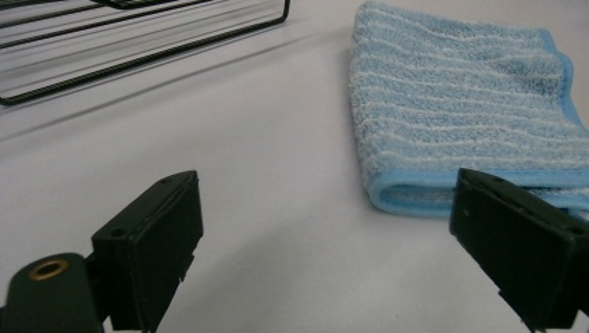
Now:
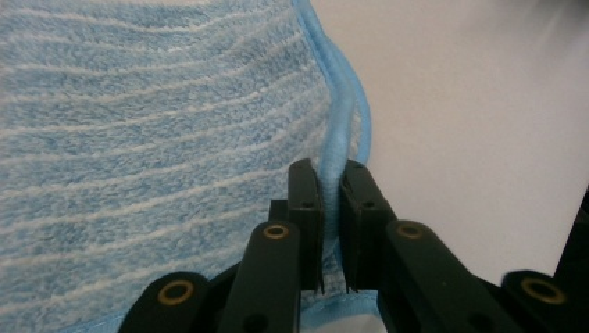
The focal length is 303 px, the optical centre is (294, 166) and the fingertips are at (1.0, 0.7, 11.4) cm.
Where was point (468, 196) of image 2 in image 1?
out of view
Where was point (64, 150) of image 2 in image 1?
[392, 89]
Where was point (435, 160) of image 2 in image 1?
out of view
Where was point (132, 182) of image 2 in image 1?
[435, 114]
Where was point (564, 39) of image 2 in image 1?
out of view
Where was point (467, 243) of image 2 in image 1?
out of view
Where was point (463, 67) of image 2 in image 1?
out of view
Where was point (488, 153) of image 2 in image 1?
out of view
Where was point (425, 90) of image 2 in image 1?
out of view
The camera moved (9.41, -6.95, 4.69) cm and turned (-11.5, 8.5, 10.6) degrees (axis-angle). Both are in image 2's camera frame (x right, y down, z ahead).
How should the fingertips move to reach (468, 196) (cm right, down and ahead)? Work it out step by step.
Same point in image 1: out of view, so can't triangulate
Estimated depth ≈ 16.2 cm
Right of the camera = (x - centre x) × depth / focal length = (468 - 294) × 16.2 / 303 = 9.3 cm
Down from the camera = (y - centre y) × depth / focal length = (196 - 166) × 16.2 / 303 = 1.6 cm
From the fingertips = (right, down, depth) - fingertips = (9.3, 1.6, 16.2) - (1.0, 0.7, 11.4) = (8.3, 0.9, 4.8) cm
Is that point where the fingertips would close? no
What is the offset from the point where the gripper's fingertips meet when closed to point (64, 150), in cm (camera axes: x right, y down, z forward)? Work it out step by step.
Same point in image 1: (392, 89)
Lens distortion: small
Without the rotation = (392, 89) rotated by (11.5, -8.5, -10.6) degrees = (328, 10)
Parallax in x = 328 - 64 = 264 px
Pixels from centre = 328 - 294 = 34 px
Depth = (focal length × move right - pixels from centre × move ahead) / parallax = (303 × 9.41 - 34 × 4.69) / 264 = (2851.23 - 159.46) / 264 = 2691.77 / 264 = 10.2 cm
Right of the camera ≈ -7.9 cm
Down from the camera ≈ -0.5 cm
From the fingertips = (right, down, depth) - fingertips = (-7.9, -0.5, 10.2) - (1.0, 0.7, 11.4) = (-8.9, -1.2, -1.2) cm
Is that point where the fingertips would close? no
